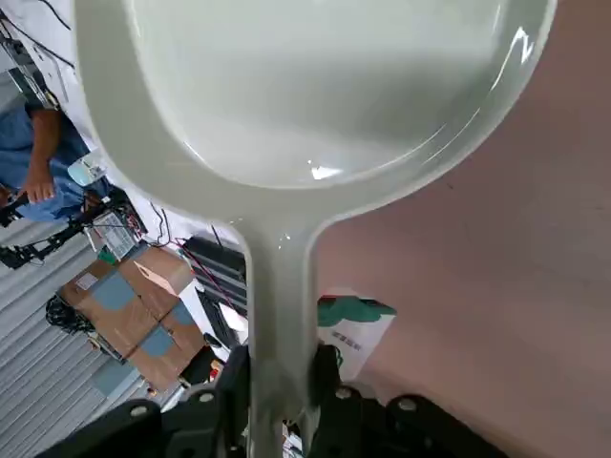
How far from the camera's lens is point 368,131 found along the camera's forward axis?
197mm

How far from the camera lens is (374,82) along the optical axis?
0.192 metres

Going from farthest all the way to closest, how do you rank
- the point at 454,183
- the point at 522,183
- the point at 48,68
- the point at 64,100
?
the point at 64,100, the point at 48,68, the point at 454,183, the point at 522,183

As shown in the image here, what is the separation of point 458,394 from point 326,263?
39.6 cm

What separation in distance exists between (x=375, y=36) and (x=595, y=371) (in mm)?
576

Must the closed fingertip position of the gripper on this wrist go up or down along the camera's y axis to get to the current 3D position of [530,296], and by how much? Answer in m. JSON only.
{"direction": "down", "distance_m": 0.034}

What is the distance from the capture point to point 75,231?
43.03 inches

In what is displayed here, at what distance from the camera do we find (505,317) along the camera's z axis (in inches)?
21.59

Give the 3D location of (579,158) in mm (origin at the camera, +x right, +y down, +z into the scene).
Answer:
(264, -70, 355)

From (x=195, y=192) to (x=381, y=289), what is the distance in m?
0.565

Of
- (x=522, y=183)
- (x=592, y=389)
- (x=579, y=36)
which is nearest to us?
(x=579, y=36)

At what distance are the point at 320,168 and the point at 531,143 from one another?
0.932ft

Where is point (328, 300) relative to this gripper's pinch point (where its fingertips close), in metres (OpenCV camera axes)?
(0.022, -0.013, 0.067)

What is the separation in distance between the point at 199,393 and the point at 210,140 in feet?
0.473

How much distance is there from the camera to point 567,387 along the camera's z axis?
569 millimetres

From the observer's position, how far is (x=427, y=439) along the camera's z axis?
3.48 inches

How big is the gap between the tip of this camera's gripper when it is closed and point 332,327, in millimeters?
69

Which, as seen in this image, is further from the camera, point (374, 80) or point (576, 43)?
point (576, 43)

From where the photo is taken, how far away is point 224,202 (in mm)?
175

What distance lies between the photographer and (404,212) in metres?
0.534

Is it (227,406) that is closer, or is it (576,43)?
(227,406)

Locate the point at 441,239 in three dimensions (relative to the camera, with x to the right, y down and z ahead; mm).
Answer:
(192, 13, 525)

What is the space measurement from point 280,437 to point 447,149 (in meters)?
0.136

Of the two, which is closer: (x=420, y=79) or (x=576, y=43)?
(x=420, y=79)

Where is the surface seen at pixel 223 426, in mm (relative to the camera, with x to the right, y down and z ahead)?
(-24, 56, 105)

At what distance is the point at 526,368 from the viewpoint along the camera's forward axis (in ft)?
1.949

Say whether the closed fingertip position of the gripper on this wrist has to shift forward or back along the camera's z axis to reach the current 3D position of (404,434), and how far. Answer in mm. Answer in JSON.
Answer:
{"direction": "back", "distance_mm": 60}
